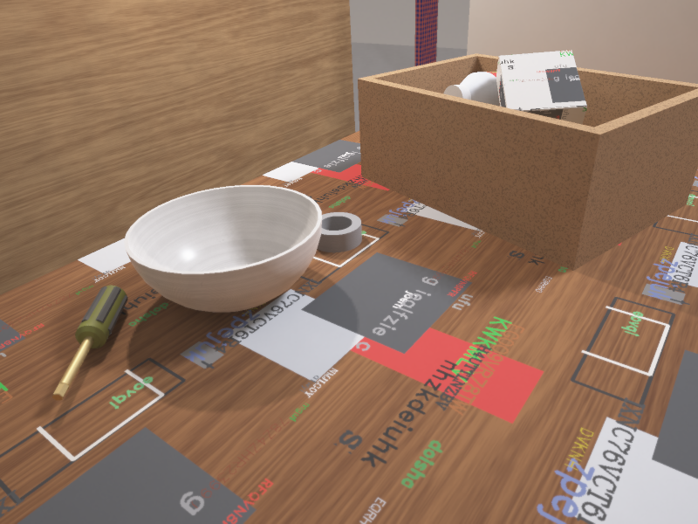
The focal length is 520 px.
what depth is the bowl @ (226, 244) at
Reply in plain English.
Approximately 49.6 centimetres.
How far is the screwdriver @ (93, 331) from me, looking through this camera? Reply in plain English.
The camera is 38.3 centimetres from the screwdriver @ (93, 331).
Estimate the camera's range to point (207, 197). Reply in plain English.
The camera is 48.9 centimetres from point (207, 197).
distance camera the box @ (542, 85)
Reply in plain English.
Around 52.1 centimetres.
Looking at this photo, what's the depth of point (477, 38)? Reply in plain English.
Estimated at 105.8 centimetres.
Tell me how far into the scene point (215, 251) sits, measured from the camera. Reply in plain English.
49.0 centimetres.
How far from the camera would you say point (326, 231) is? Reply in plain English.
It's 49.9 centimetres away.
